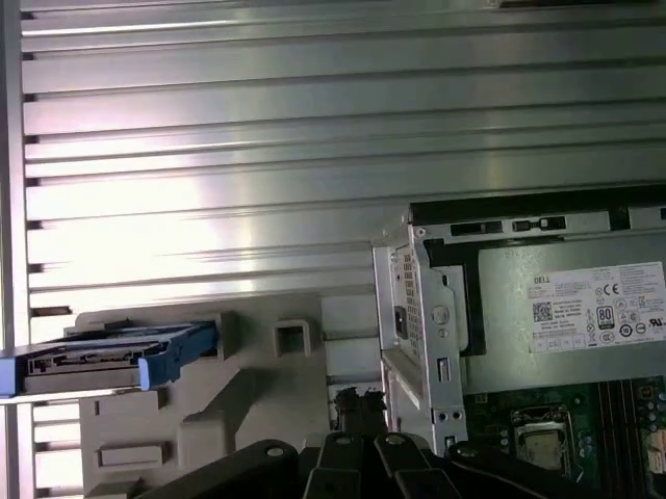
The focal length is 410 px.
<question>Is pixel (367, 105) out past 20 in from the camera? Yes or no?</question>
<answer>no</answer>
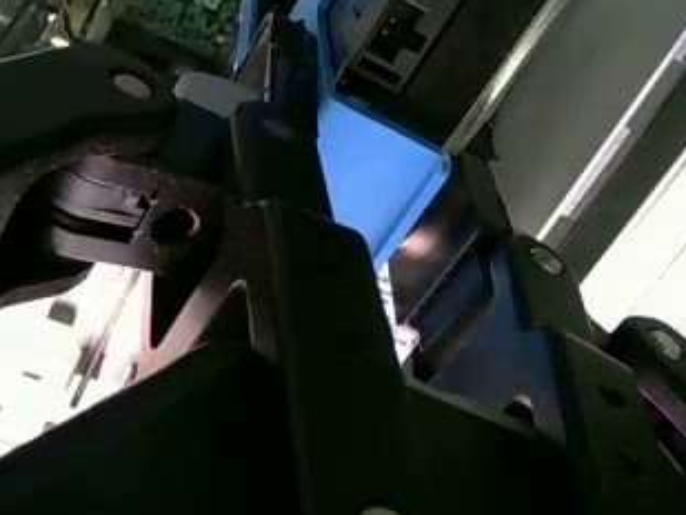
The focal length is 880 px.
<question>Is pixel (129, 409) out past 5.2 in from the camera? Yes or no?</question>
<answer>no</answer>
